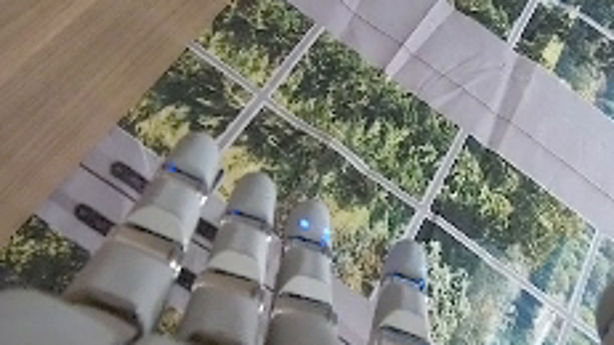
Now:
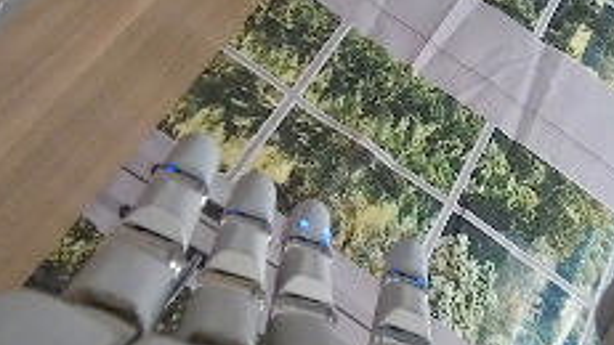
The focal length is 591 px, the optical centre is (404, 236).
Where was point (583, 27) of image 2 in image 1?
[555, 39]
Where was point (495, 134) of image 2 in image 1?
[469, 141]
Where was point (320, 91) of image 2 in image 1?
[290, 93]
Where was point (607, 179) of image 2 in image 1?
[579, 188]
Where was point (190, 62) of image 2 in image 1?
[153, 57]
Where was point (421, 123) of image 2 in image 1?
[393, 128]
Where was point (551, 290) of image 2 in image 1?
[524, 299]
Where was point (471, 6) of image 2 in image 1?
[445, 14]
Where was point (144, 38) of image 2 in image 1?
[104, 25]
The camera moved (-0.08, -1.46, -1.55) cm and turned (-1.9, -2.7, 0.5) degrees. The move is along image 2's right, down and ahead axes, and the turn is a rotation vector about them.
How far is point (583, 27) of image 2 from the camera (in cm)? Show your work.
Match in image 1: (555, 39)
Lens distortion: small, but non-square pixels can throw off triangulation
Estimated depth ≈ 78.7 cm
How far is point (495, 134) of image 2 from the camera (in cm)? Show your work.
Match in image 1: (469, 141)
Lens distortion: small, but non-square pixels can throw off triangulation
Estimated depth ≈ 68.9 cm
